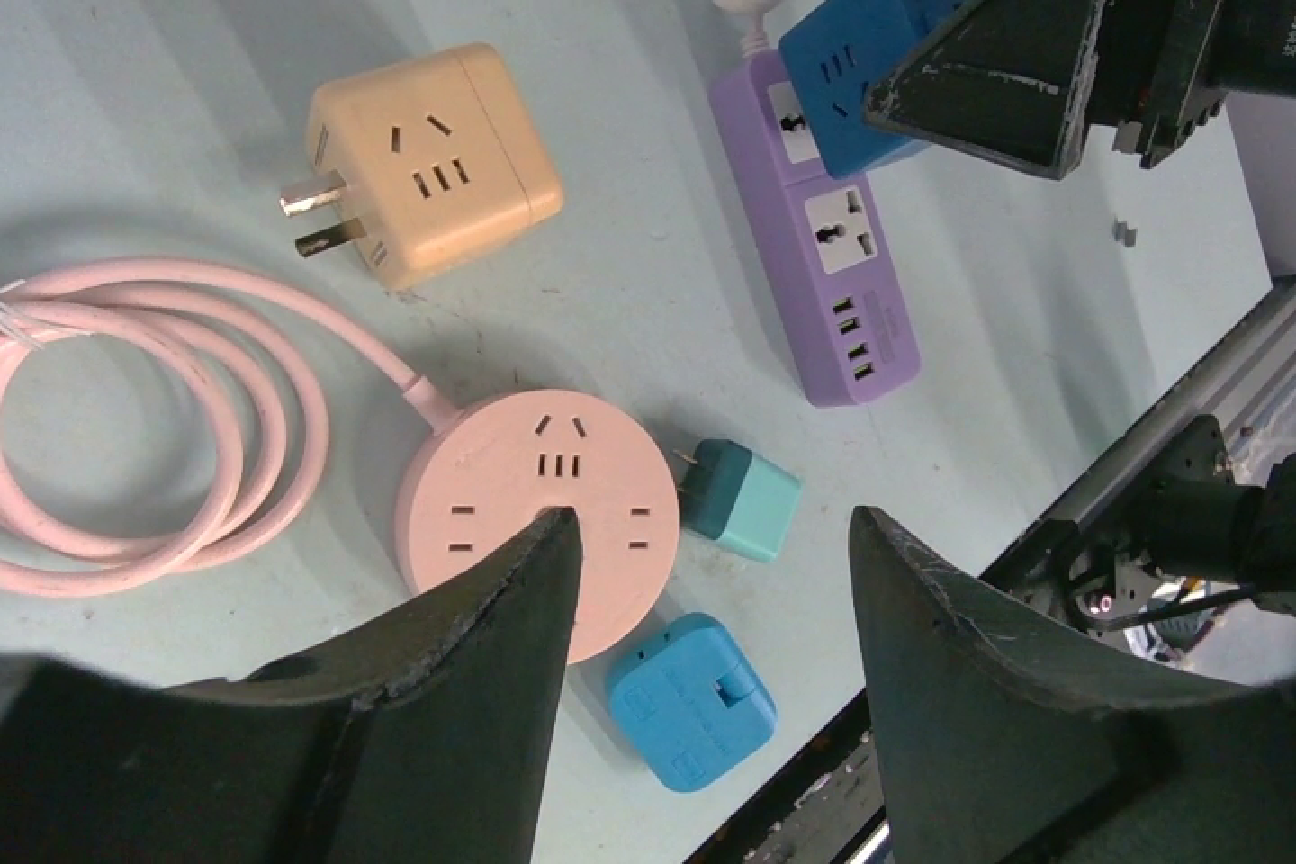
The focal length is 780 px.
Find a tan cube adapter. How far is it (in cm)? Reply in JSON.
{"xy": [436, 179], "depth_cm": 22.9}
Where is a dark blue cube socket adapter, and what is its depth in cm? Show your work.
Position in the image: (690, 702)
Edge pixels: (634, 742), (750, 662)
Span in the image = sqrt((750 - 634)^2 + (742 - 662)^2) = 141 px
Real span ≈ 5.6 cm
Depth = focal length * real span / span in the image = 780 * 5.6 / 141 = 31.0 cm
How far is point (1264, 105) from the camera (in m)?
0.606
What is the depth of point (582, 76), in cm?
31.3
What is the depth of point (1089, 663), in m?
0.075
